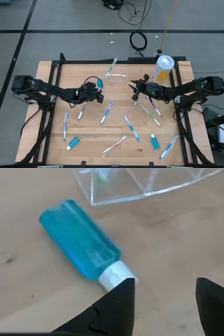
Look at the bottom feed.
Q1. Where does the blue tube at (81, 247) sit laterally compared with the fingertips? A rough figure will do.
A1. left: 6 centimetres

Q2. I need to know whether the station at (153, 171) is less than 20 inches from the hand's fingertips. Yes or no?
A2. yes

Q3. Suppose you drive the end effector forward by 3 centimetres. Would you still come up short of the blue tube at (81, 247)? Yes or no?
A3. yes

